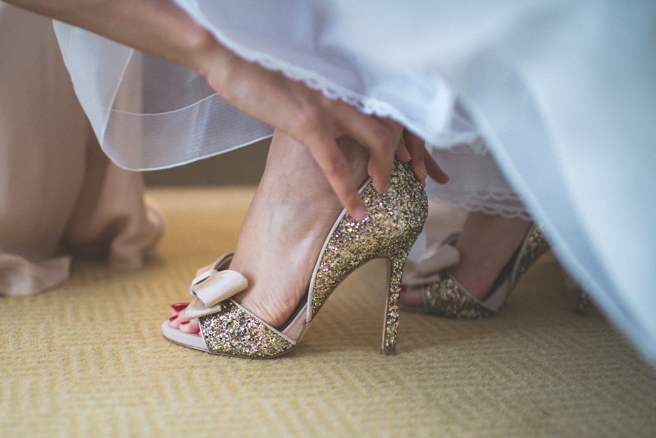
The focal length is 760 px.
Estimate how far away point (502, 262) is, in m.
0.75
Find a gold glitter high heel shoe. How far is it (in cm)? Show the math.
Location: (327, 274)
Edge pixels: (186, 345), (426, 209)
Apparent span = sqrt((426 - 186)^2 + (345 - 209)^2) = 276 px
Physical span ≈ 22.6 cm
Distance = focal length * physical span / apparent span = 760 * 22.6 / 276 = 62.2 cm
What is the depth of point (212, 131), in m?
0.65
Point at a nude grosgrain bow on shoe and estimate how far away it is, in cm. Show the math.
Location: (214, 288)
Edge pixels: (185, 316), (235, 270)
Apparent span = sqrt((235 - 185)^2 + (316 - 270)^2) = 68 px
Physical span ≈ 5.5 cm
Distance = focal length * physical span / apparent span = 760 * 5.5 / 68 = 61.5 cm
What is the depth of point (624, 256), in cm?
46.0
